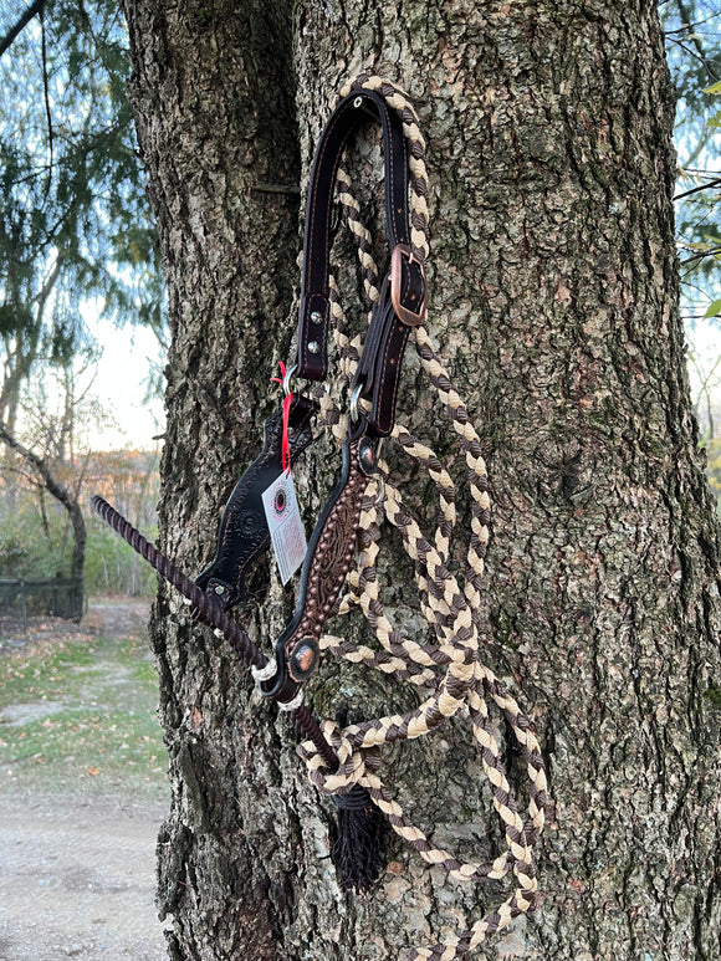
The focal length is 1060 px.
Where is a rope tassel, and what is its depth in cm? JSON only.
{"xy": [357, 841], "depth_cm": 86.0}
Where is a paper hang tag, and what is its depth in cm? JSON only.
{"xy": [285, 525], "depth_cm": 89.3}
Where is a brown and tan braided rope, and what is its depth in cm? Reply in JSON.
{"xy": [435, 603], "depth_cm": 82.8}
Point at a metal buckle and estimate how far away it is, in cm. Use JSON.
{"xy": [398, 286], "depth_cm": 79.1}
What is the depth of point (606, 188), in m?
0.874
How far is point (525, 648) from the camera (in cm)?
85.5
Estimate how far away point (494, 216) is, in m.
0.863
